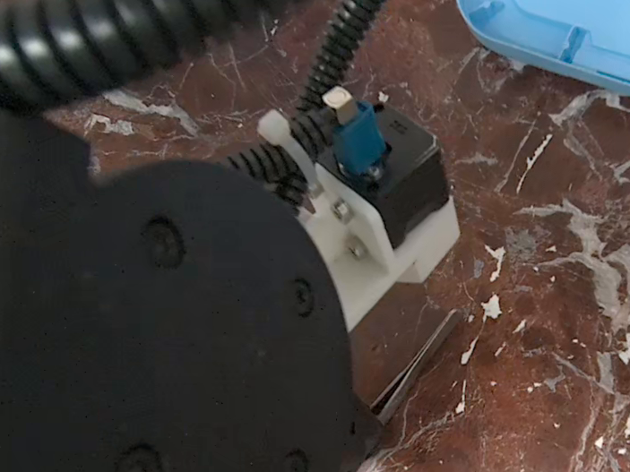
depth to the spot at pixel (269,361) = 10.0cm
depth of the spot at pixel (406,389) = 28.3cm
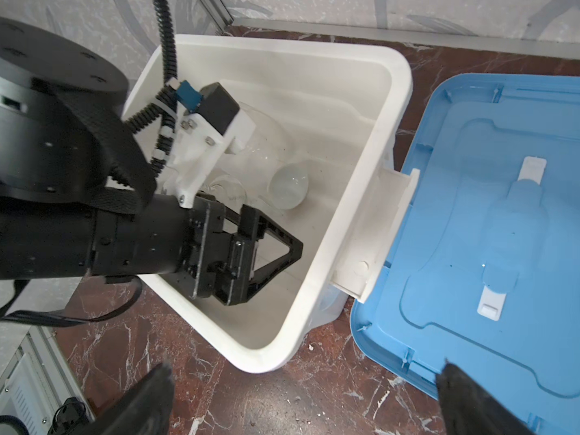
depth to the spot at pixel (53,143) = 12.6cm
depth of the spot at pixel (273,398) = 33.6cm
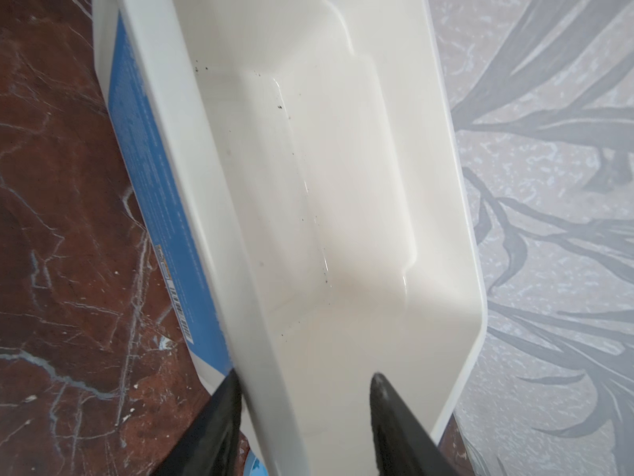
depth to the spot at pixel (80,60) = 19.3cm
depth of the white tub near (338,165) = 30.0cm
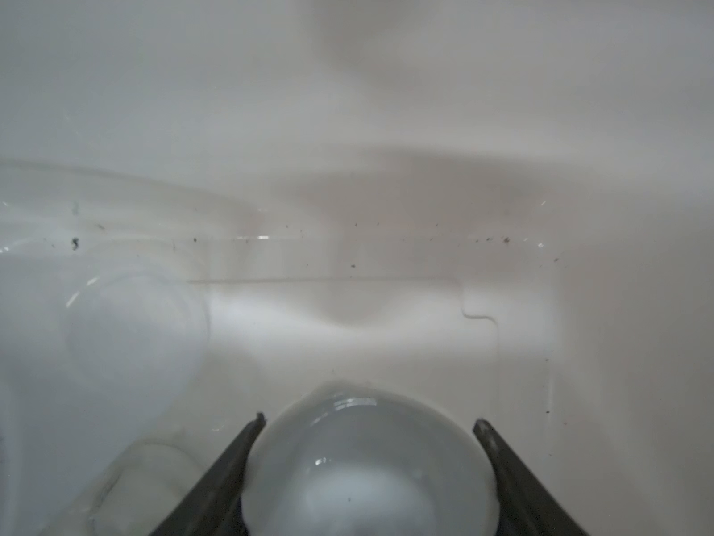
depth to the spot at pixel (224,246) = 15.1cm
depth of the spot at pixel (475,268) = 15.6cm
